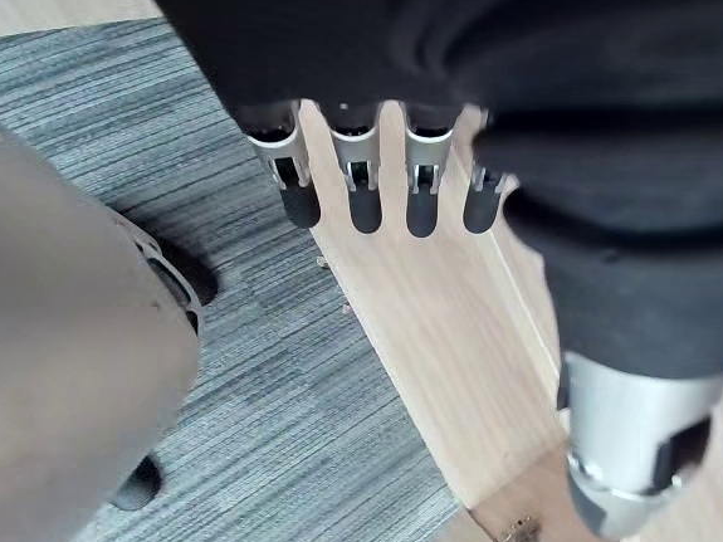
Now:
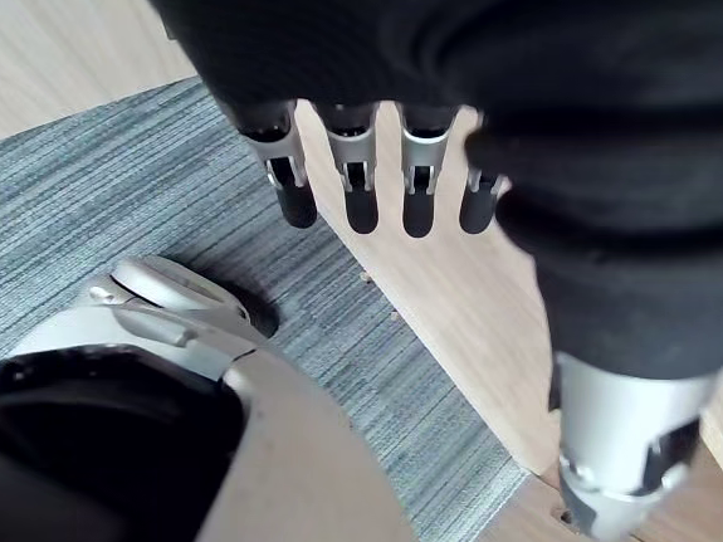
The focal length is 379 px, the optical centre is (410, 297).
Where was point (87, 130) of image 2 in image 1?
[56, 53]
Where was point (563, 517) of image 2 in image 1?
out of view
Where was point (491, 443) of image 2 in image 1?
[426, 465]
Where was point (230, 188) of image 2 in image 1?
[193, 139]
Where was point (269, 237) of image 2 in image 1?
[224, 199]
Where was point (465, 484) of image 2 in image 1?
[390, 505]
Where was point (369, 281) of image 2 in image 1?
[324, 267]
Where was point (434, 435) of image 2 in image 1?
[365, 445]
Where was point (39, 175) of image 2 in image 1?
out of view
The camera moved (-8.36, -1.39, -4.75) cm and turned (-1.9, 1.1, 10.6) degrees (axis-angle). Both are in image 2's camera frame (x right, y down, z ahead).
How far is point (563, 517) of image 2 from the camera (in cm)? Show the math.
Match in image 1: out of view, so can't triangulate
Depth ≈ 57.0 cm
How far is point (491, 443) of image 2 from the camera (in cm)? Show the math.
Match in image 1: (426, 465)
Lens distortion: small
With the camera's turn undone = (426, 465) rotated by (1.9, -1.1, -10.6) degrees = (448, 445)
Disparity in x = 448 - 491 = -43 px
Pixels from centre = 448 - 410 = 38 px
Depth = (focal length * move right - pixels from centre * move ahead) / disparity = (379 * (-8.36) - 38 * (-4.75)) / (-43) = (-3168.44 - (-180.5)) / (-43) = -2987.94 / (-43) = 69.5 cm
